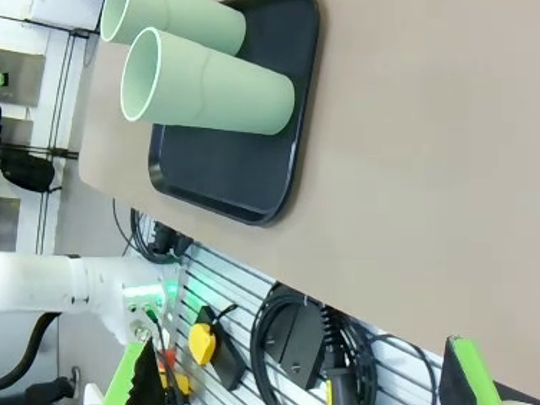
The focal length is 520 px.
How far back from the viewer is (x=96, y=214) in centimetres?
356.5

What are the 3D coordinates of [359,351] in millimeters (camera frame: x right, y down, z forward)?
(109, 183, 616)

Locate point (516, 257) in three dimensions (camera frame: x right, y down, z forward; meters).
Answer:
(0.168, 0.038, 0.328)

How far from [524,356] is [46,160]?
4149 millimetres

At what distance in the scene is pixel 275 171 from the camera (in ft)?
1.789

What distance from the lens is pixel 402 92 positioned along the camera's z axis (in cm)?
41.9

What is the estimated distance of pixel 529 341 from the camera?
0.313m

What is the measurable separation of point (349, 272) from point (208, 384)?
542 mm

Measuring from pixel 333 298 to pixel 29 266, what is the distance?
2.121 ft

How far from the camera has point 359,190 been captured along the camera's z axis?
451mm

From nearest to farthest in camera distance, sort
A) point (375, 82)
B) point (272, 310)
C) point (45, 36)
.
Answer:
point (375, 82), point (272, 310), point (45, 36)

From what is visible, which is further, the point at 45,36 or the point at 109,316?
the point at 45,36

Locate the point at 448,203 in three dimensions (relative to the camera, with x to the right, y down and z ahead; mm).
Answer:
(134, 0, 377)

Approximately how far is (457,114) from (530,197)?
89 millimetres

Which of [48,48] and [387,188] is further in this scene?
[48,48]

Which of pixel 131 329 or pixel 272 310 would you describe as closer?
pixel 272 310

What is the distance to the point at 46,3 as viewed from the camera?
3.689 metres

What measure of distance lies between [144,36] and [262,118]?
0.141 m

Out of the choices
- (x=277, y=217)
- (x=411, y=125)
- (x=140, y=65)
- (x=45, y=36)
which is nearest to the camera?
(x=411, y=125)

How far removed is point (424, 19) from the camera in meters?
0.405

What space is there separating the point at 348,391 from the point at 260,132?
314 mm

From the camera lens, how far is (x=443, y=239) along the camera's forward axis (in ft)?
1.240

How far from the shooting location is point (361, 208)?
44.7cm
